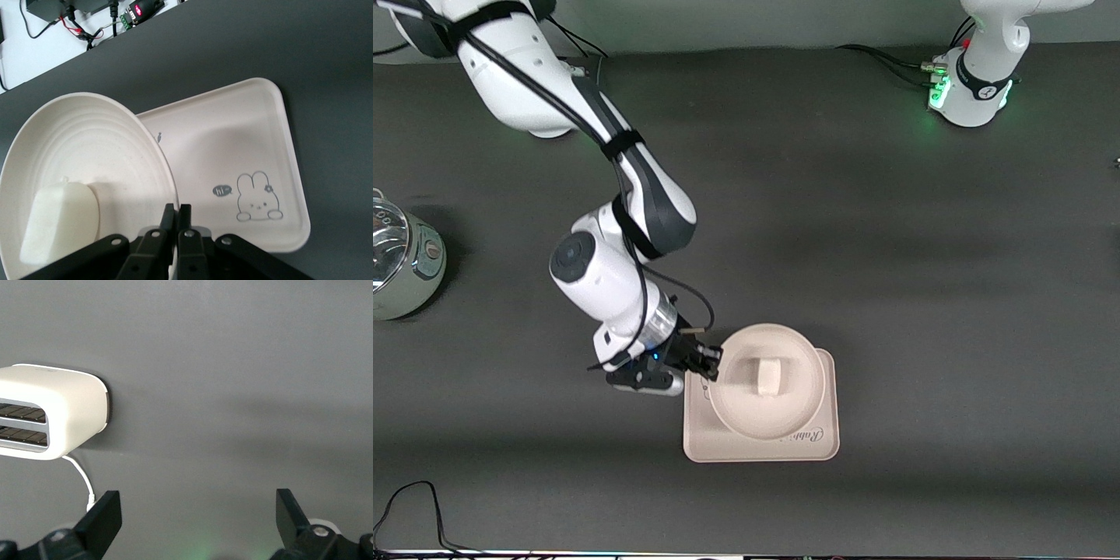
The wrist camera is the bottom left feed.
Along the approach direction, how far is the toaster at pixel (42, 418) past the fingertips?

In the gripper's forward direction, the gap from the tips to the toaster at pixel (42, 418) measures 28.4 centimetres.

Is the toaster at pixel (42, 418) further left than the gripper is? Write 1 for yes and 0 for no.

1

